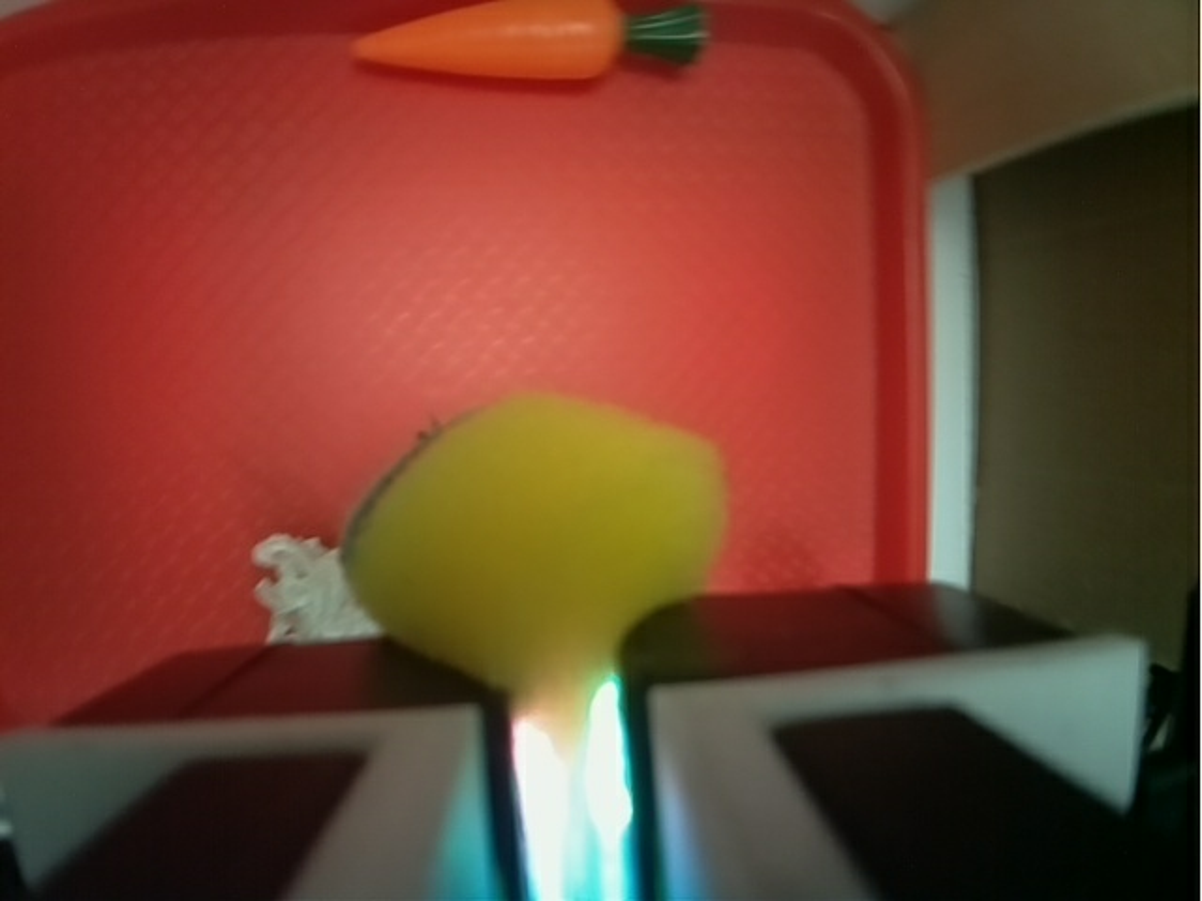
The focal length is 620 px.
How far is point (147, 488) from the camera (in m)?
0.217
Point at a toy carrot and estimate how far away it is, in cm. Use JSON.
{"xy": [502, 38], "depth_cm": 19.9}
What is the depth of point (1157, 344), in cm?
19.6
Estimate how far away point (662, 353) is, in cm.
23.9
